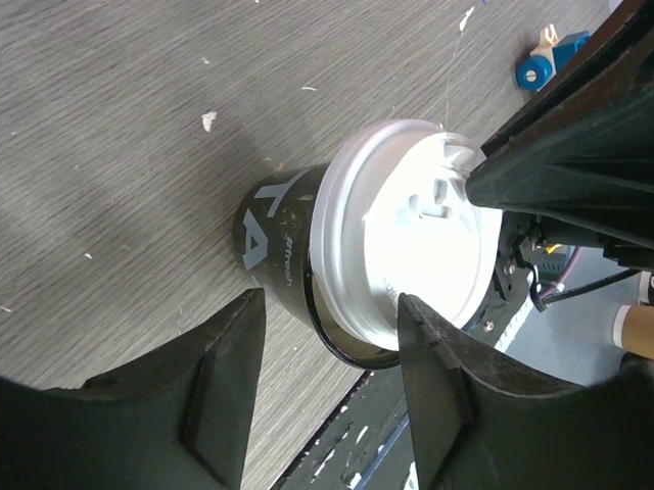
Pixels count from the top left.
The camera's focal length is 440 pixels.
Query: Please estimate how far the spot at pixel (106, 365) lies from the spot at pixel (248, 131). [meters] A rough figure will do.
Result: 0.13 m
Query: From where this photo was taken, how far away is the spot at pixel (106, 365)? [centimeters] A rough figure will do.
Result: 20 cm
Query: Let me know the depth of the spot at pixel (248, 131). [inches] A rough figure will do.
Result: 9 in
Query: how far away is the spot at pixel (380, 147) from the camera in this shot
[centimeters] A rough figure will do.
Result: 15 cm
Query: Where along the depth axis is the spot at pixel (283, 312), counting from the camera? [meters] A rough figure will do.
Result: 0.25 m
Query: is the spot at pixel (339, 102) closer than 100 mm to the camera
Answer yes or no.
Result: no
